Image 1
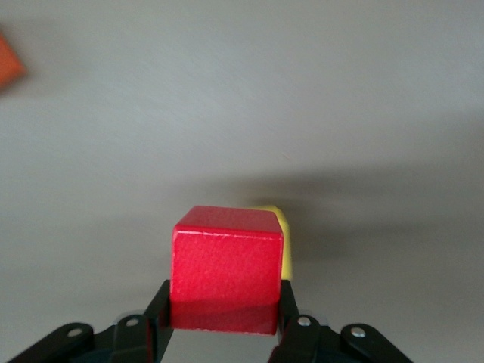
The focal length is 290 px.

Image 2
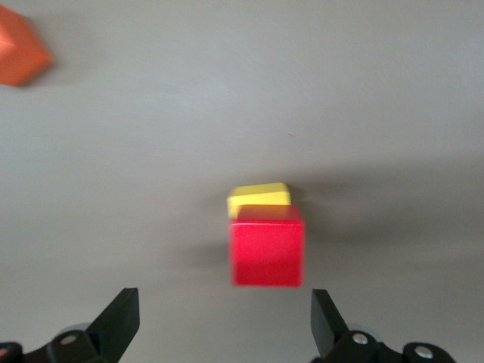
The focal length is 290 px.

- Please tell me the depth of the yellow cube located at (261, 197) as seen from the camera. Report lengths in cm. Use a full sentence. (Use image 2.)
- The yellow cube located at (261, 197) has a depth from the camera of 26.4 centimetres.
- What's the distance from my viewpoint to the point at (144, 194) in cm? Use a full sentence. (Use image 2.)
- Seen from the camera, the point at (144, 194) lies at a depth of 30.1 centimetres.
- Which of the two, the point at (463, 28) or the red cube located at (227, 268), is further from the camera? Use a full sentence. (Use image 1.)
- Checking the point at (463, 28) against the red cube located at (227, 268), the farther from the camera turns out to be the point at (463, 28).
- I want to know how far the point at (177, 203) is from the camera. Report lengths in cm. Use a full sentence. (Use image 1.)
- The point at (177, 203) lies at roughly 27.1 centimetres from the camera.
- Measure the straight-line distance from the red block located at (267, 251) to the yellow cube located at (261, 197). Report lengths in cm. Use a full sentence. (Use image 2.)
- Measured point to point, the red block located at (267, 251) and the yellow cube located at (261, 197) are 6.2 centimetres apart.
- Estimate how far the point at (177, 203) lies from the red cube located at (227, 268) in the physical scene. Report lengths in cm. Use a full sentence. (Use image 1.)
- The point at (177, 203) lies at a distance from the red cube located at (227, 268) of about 14.8 centimetres.
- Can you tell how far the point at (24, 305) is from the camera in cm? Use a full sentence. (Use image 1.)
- The depth of the point at (24, 305) is 28.7 centimetres.
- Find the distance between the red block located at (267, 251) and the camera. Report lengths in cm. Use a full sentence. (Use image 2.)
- The red block located at (267, 251) sits 21.4 centimetres from the camera.
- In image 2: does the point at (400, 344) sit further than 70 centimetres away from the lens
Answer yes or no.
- no
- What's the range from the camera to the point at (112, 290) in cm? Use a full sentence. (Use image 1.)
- The point at (112, 290) sits 28.5 centimetres from the camera.
